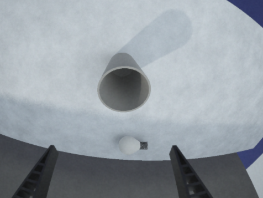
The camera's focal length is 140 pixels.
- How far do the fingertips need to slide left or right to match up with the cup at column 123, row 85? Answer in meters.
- 0.013 m to the right
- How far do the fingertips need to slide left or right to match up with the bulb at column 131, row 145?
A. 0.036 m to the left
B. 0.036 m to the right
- B
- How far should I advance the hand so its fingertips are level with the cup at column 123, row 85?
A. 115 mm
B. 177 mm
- B
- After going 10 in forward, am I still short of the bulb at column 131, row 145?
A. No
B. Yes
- A
